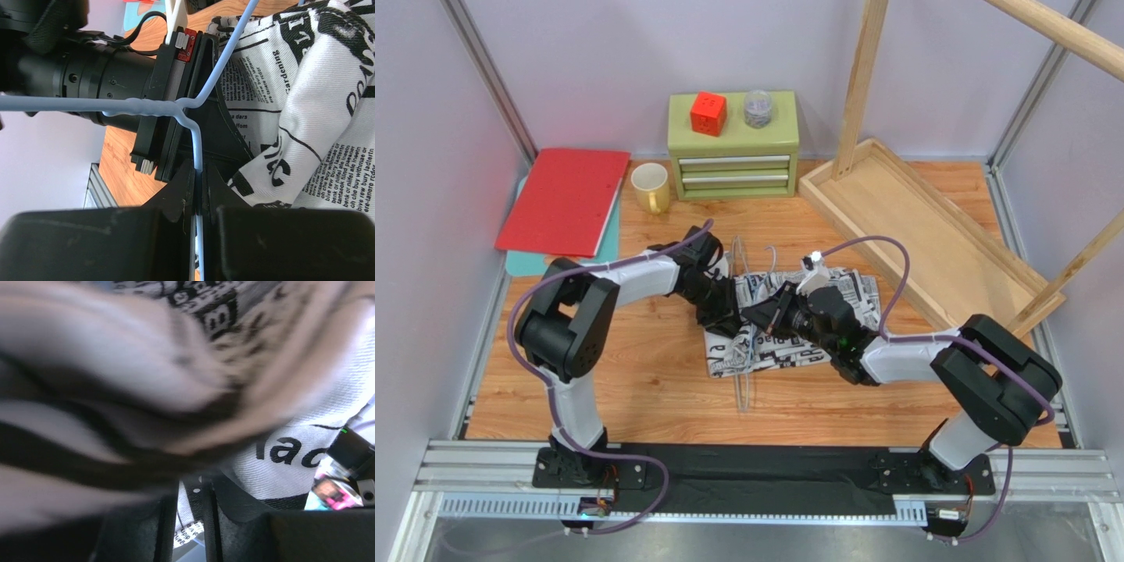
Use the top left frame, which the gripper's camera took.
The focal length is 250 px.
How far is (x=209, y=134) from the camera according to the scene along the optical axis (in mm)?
173

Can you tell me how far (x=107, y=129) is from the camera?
62.3cm

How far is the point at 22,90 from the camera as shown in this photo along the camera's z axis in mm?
175

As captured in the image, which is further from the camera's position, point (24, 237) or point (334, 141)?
point (334, 141)

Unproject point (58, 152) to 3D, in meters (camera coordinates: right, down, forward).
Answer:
(-0.329, 0.030, 0.660)

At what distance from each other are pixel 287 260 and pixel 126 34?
0.627 metres

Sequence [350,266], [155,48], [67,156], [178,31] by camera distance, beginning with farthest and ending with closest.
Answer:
[67,156], [155,48], [178,31], [350,266]

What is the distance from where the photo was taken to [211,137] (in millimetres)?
173

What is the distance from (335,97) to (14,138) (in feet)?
2.191

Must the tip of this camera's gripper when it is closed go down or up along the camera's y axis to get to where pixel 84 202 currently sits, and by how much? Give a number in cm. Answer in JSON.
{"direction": "down", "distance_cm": 15.7}

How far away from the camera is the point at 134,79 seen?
162mm

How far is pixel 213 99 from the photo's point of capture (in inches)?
6.63

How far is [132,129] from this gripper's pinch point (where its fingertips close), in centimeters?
6.0

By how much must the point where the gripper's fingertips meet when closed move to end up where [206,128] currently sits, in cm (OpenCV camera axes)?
(0.5, -2.5, 2.2)

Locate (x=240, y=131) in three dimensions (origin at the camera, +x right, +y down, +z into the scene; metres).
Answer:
(0.045, -0.007, 0.209)

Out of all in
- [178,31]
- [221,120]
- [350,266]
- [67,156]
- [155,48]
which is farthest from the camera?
[67,156]

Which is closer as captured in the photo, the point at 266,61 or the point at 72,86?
the point at 72,86

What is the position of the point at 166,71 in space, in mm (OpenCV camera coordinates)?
(-12, -41, 152)

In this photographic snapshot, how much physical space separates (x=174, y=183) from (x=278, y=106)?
117 mm

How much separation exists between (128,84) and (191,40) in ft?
0.159

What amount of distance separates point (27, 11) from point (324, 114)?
18.2cm

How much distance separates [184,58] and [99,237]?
13.7 centimetres

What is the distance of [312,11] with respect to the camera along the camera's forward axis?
0.157m

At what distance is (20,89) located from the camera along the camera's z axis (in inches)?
6.86

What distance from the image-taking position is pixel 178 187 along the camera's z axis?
102mm

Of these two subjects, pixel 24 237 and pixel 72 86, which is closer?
pixel 24 237

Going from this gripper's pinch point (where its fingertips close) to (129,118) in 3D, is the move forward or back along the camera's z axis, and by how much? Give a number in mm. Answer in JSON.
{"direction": "forward", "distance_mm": 22}
